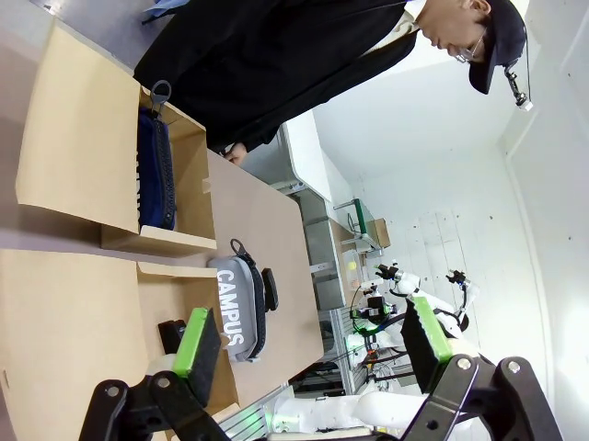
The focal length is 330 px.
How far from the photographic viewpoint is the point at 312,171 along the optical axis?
1.681 meters

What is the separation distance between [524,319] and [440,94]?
2348mm

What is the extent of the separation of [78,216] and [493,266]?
11.466 ft

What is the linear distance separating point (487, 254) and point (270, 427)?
9.585 feet

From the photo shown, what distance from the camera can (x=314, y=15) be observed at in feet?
1.838

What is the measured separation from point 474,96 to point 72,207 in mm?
3010

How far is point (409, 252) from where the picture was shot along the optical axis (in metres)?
3.267

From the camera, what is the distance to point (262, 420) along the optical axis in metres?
0.908

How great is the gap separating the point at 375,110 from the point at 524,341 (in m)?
2.708

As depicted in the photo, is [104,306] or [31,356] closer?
[31,356]

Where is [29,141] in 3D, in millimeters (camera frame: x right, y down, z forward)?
(-263, -84, 250)

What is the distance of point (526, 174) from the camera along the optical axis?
2705 millimetres

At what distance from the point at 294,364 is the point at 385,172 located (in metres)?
2.938

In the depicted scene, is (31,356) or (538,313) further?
(538,313)

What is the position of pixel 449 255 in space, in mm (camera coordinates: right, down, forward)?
(1569, 309, 3125)

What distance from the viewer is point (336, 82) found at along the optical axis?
742 mm

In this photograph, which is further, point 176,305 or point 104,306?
point 176,305

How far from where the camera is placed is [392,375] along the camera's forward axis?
7.837 ft

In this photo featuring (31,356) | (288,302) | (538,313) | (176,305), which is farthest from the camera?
(538,313)

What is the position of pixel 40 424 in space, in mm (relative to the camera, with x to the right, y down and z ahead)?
(-223, 175, 190)

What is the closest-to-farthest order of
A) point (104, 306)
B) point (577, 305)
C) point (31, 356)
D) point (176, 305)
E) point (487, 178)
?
point (31, 356) → point (104, 306) → point (176, 305) → point (577, 305) → point (487, 178)

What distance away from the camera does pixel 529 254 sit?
2831 millimetres

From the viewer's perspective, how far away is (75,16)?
1216mm
